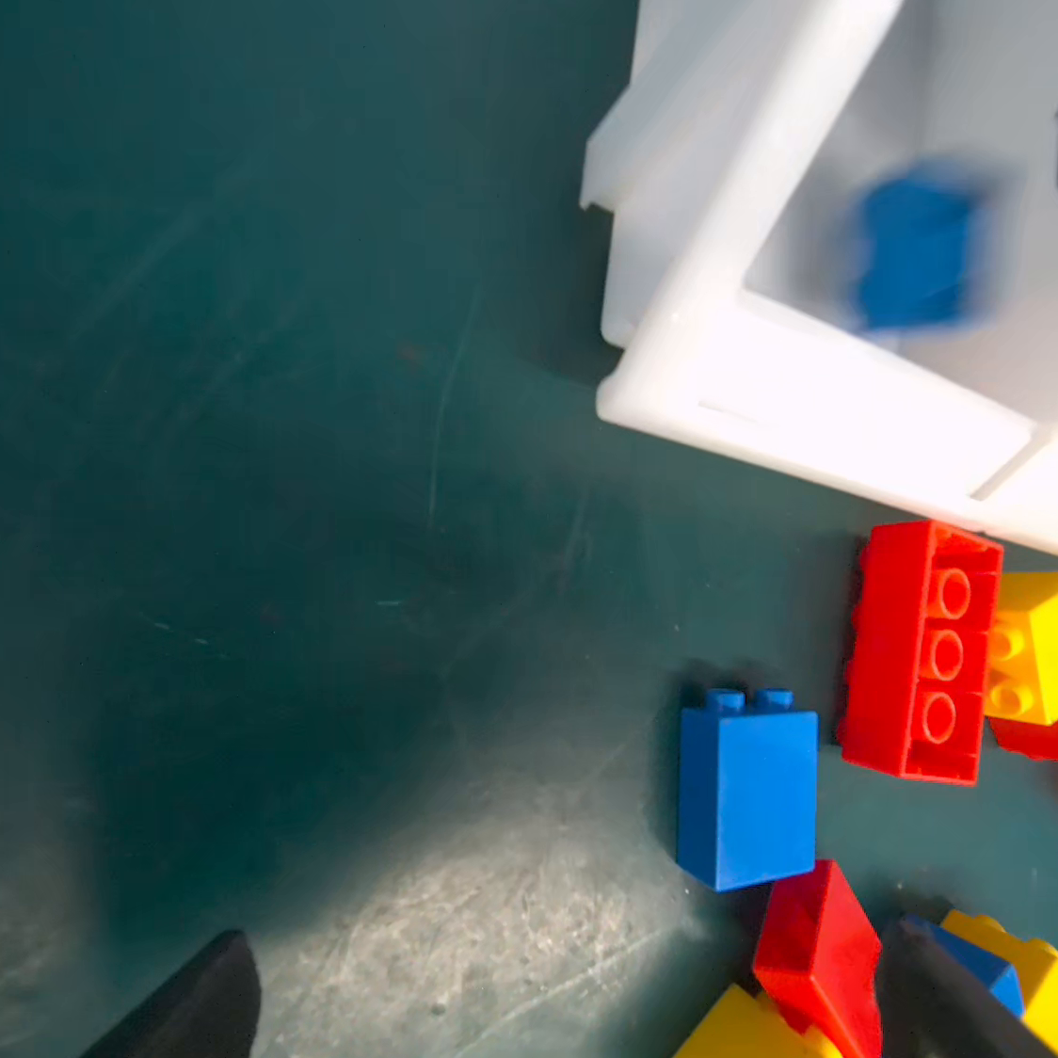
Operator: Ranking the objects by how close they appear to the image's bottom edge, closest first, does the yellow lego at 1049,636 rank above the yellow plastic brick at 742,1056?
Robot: No.
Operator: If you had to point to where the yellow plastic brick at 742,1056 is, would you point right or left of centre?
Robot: Right.
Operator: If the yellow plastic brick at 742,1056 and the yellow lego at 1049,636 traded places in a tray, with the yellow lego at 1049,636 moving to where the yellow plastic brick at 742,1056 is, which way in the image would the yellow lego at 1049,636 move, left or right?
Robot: Left.
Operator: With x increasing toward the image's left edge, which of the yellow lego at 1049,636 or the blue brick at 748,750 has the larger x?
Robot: The blue brick.
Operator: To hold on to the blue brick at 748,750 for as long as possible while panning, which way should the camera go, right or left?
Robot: Right.
